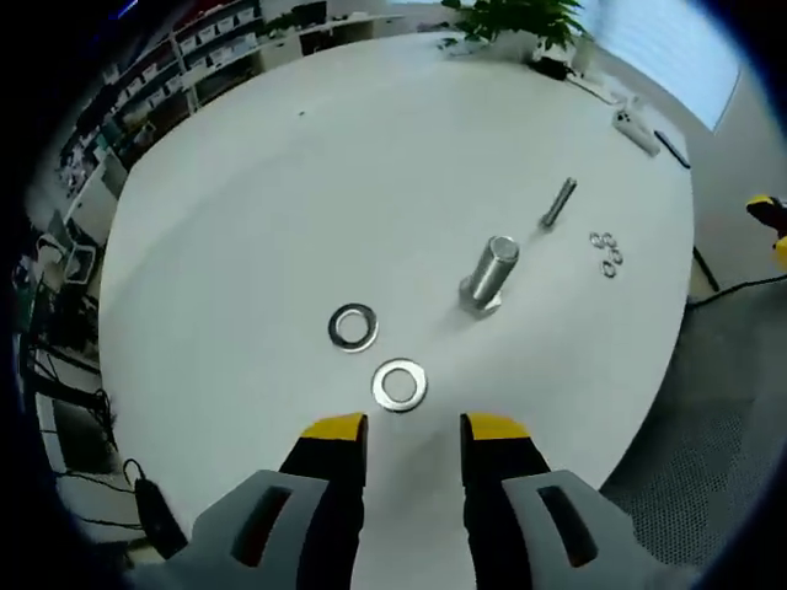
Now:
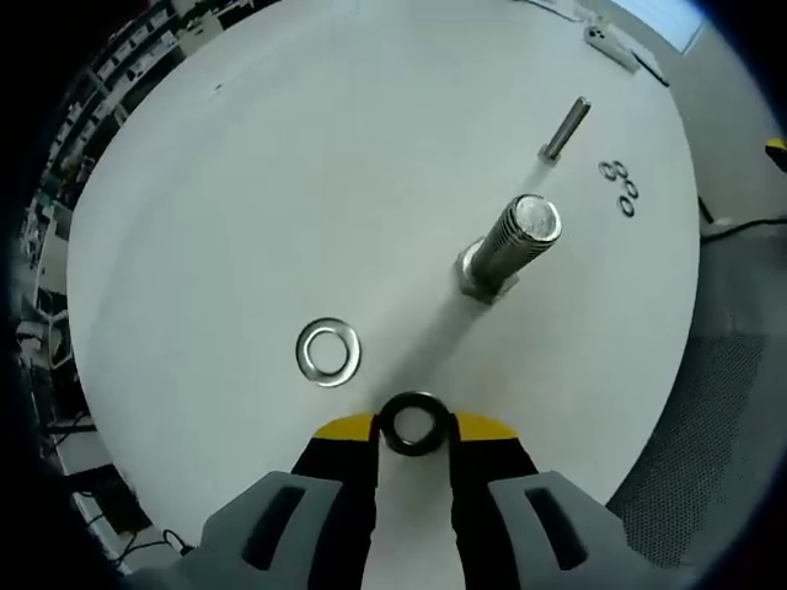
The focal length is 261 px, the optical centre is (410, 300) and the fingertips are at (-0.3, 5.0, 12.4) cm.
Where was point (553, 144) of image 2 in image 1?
[550, 214]
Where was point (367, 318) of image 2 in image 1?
[386, 310]
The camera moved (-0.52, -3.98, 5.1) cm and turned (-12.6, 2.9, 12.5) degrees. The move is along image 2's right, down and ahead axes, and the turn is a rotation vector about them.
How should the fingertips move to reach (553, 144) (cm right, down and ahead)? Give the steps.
Match in image 1: (550, 214)
Lens distortion: too large to triangulate
Depth ≈ 13.4 cm
Right of the camera ≈ 9.8 cm
Down from the camera ≈ -10.7 cm
From the fingertips = (right, down, depth) − fingertips = (9.8, -10.7, 13.4) − (-0.3, 5.0, 12.4) = (10.1, -15.7, 1.0) cm
If I closed now, would that point be between the fingertips? no
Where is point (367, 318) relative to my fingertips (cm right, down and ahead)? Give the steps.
Match in image 1: (386, 310)
Lens distortion: small
Corrected for the turn = (386, 310) rotated by (12.6, -2.9, -12.5) degrees = (369, 259)
Disparity in y = 259 − 318 = -59 px
Pixels from centre = 259 − 300 = -41 px
Depth = (focal length × move down − pixels from centre × move ahead) / disparity = (261 × (-3.98) − (-41) × 5.1) / (-59) = (-1038.78 − (-209.1)) / (-59) = -829.68 / (-59) = 14.1 cm
Right of the camera = (x − centre x) × depth / focal length = (367 − 410) × 14.1 / 261 = -2.3 cm
Down from the camera = (y − centre y) × depth / focal length = (318 − 300) × 14.1 / 261 = 1.0 cm
From the fingertips = (right, down, depth) − fingertips = (-2.3, 1.0, 14.1) − (-0.3, 5.0, 12.4) = (-2.0, -4.0, 1.7) cm
If I closed now, would that point be between the fingertips? no
